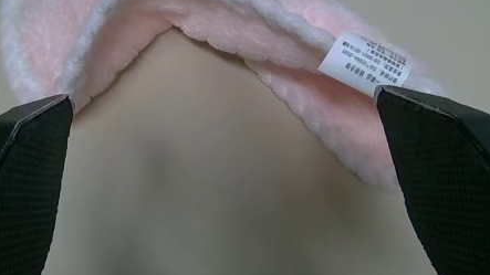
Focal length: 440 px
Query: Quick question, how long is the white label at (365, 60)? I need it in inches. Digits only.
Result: 1.0
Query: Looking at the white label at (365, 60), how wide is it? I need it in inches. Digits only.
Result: 0.7
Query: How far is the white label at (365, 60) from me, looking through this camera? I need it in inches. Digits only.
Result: 5.5
